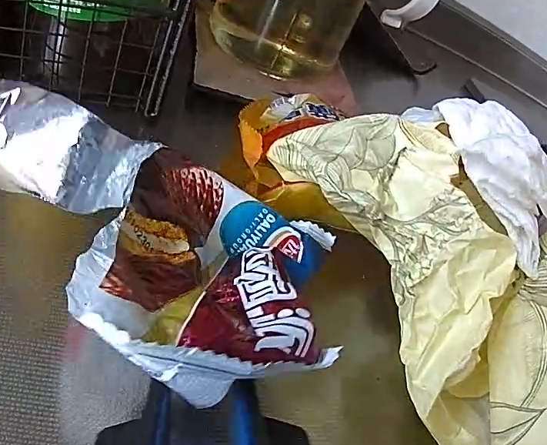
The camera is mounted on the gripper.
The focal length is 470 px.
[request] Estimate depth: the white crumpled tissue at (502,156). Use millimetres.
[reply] Approx. 132 millimetres
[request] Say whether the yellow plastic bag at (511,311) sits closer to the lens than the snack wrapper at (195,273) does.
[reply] No
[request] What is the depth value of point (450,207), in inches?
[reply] Approx. 5.2 inches
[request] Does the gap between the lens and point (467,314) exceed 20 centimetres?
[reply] No
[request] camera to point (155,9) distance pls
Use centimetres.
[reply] Approx. 16.1 centimetres
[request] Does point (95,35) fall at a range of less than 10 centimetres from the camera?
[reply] No
